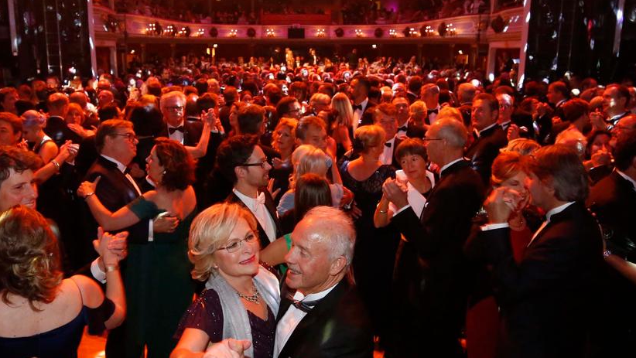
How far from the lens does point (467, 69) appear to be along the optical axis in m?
20.2

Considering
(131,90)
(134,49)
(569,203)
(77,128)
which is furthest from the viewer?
(134,49)

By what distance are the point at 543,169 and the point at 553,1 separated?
1101 centimetres

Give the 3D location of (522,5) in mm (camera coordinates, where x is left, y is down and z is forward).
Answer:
(-5556, -4763, 13923)

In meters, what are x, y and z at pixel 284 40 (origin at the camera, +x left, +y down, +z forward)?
(2.10, -8.49, 30.06)

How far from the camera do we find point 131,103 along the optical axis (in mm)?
5627

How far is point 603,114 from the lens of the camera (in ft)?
19.2

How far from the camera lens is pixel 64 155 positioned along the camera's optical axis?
12.5 ft

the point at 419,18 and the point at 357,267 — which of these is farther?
the point at 419,18

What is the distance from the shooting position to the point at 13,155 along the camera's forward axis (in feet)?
7.22

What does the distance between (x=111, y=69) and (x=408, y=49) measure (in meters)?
18.7

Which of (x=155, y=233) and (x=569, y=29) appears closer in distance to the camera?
(x=155, y=233)

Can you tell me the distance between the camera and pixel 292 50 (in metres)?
31.0

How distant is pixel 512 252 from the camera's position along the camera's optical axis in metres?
2.40

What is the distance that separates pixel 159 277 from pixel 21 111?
4.29 m

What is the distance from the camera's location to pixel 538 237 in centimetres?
239

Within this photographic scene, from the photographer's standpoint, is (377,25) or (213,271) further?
(377,25)

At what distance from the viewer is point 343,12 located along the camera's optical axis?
30.2 metres

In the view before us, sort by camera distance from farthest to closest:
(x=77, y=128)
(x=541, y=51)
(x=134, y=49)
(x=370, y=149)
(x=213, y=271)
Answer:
1. (x=134, y=49)
2. (x=541, y=51)
3. (x=77, y=128)
4. (x=370, y=149)
5. (x=213, y=271)

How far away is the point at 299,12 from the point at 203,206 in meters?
30.1

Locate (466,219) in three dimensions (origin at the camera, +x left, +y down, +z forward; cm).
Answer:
(-84, 23, 300)

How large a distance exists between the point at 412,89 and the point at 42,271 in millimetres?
7600

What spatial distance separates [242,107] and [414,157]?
210 centimetres
